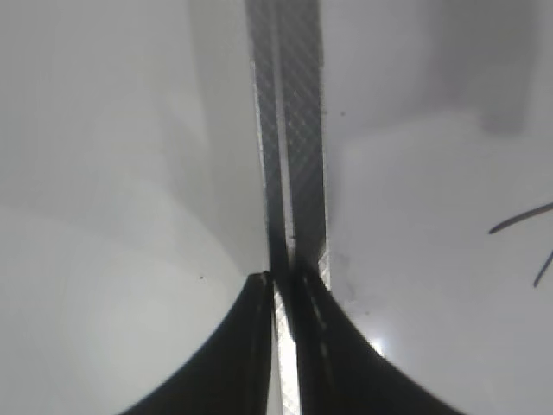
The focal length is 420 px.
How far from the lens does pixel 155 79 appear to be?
0.362 ft

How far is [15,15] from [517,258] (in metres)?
0.147

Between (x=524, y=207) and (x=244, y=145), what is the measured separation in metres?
0.077

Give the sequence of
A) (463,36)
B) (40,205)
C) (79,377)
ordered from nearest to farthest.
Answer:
(463,36)
(40,205)
(79,377)

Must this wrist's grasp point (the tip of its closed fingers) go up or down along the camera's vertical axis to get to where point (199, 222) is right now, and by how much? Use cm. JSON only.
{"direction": "up", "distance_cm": 2.3}

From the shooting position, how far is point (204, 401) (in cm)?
6.3

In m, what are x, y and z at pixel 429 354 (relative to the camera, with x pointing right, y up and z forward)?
(0.047, -0.050, 0.133)

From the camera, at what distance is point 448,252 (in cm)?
12.1

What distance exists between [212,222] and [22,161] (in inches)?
2.14

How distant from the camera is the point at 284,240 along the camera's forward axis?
0.122 meters

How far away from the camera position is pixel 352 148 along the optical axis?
0.112m

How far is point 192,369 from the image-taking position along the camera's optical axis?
7.3 centimetres

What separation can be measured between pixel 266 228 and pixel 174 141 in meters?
0.036

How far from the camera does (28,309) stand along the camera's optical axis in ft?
0.443

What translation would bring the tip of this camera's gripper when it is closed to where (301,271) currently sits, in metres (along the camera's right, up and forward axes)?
(0.005, 0.009, 0.004)

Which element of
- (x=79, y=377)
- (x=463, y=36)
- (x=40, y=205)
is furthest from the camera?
(x=79, y=377)

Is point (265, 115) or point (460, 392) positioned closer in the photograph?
point (265, 115)

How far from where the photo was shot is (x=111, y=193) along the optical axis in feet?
0.395

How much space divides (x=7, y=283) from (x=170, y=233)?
0.180 ft

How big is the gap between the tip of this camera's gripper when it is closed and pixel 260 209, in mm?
28

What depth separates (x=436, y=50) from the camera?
102mm

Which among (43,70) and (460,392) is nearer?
(43,70)

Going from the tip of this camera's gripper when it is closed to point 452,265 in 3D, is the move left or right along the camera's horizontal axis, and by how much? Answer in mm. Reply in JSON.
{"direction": "right", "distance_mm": 48}

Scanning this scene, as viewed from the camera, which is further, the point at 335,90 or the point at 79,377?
the point at 79,377

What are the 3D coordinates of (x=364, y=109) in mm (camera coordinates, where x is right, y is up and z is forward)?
(22, 21, 109)

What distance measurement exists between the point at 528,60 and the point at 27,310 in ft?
0.520

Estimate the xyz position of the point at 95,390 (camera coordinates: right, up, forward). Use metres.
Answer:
(-0.061, -0.067, 0.145)
